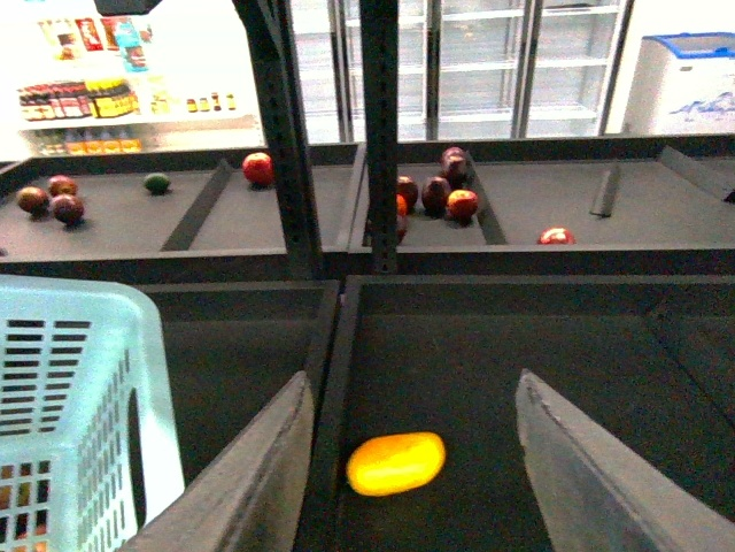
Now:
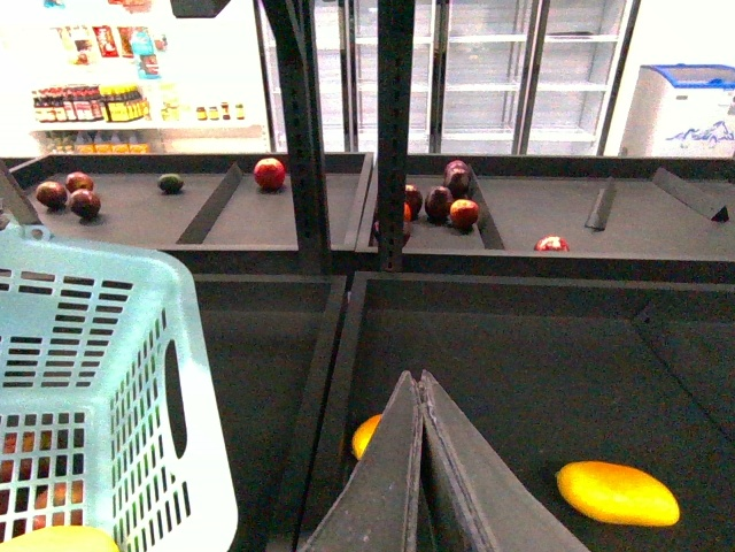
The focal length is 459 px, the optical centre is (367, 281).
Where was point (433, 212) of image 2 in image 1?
[430, 204]
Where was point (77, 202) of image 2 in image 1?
[59, 208]
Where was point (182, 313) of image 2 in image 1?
[144, 355]
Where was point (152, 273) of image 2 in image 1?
[111, 308]
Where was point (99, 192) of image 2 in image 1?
[83, 196]
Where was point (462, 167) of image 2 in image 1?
[459, 154]
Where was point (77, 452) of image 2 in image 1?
[41, 508]
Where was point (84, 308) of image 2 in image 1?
[37, 352]
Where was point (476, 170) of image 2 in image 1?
[474, 156]
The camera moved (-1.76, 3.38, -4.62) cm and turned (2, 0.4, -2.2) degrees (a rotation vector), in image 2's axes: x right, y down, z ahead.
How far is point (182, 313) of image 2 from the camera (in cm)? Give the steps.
Same point in image 1: (144, 355)
Lens distortion: small
Corrected for the turn = (144, 355) rotated by (-2, -0.4, 2.2) degrees = (136, 363)
Shift in y = 363 − 313 = 50 px
Pixels from centre = 363 − 281 = 82 px
Depth = (focal length × move down − pixels from centre × move ahead) / shift = (459 × 3.38 − 82 × (-4.62)) / 50 = (1551.42 − (-378.84)) / 50 = 1930.26 / 50 = 38.6 cm
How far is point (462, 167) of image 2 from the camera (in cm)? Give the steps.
Same point in image 1: (459, 154)
Lens distortion: small
Corrected for the turn = (459, 154) rotated by (-2, -0.4, 2.2) degrees = (459, 175)
Shift in y = 175 − 167 = 8 px, too small to triangulate
Depth by eye ≈ 135.4 cm
